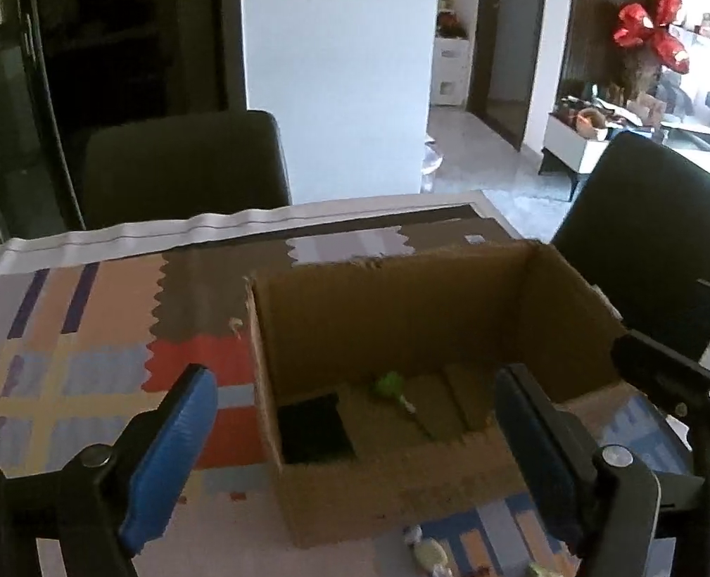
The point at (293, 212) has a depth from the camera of 0.636 m.
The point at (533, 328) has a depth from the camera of 0.354 m.
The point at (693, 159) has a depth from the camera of 2.101 m.
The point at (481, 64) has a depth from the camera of 3.117 m.
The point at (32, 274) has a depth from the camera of 0.503 m.
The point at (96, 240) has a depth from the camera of 0.569 m.
